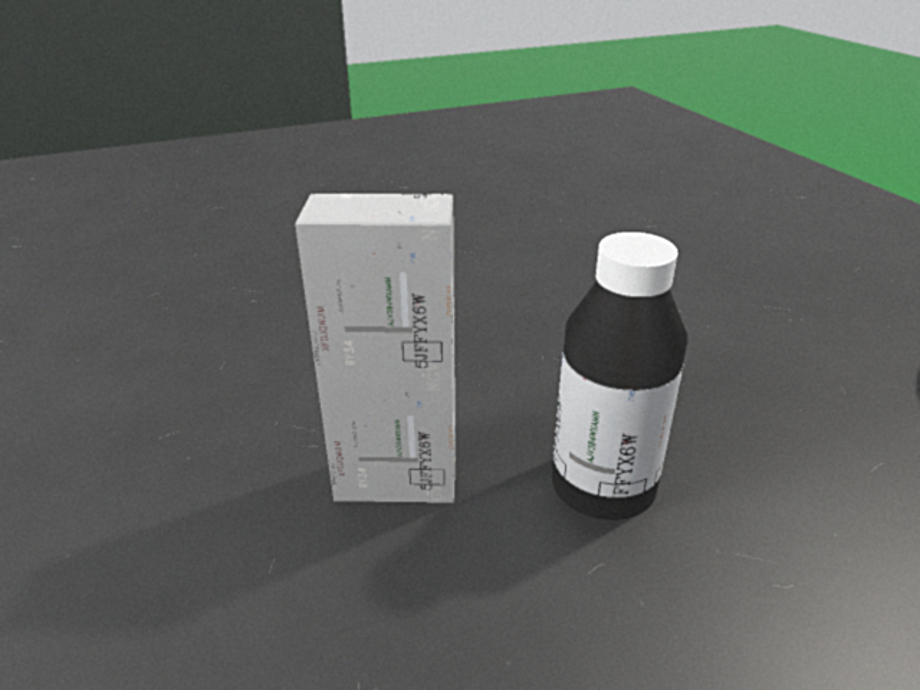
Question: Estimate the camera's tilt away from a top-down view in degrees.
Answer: 57

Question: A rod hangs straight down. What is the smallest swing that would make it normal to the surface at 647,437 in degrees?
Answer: 90

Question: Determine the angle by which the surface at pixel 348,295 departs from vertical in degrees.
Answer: 0

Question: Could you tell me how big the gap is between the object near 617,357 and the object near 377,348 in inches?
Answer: 1.9

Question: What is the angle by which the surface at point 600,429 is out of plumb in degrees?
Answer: 0

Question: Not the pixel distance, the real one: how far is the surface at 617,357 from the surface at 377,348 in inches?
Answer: 3.8

